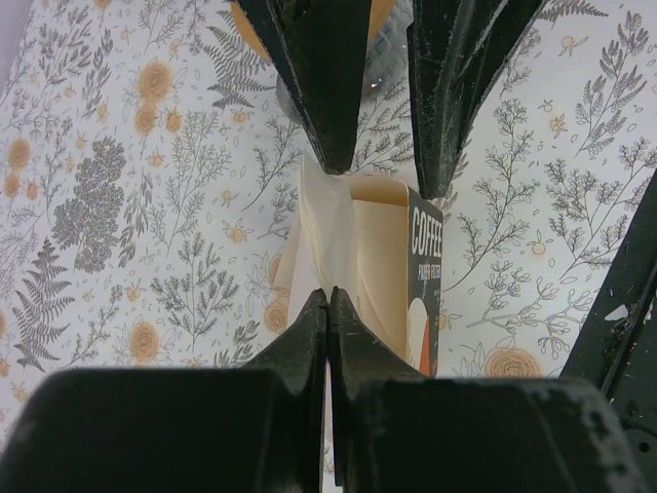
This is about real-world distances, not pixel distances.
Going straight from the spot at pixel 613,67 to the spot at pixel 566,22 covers 5.0 cm.
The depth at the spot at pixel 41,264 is 47.6 cm.
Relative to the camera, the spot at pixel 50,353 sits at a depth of 46.3 cm.
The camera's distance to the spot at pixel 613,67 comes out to 29.3 cm.
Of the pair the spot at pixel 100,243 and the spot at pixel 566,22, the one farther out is the spot at pixel 100,243.
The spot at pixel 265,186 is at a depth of 38.2 cm.
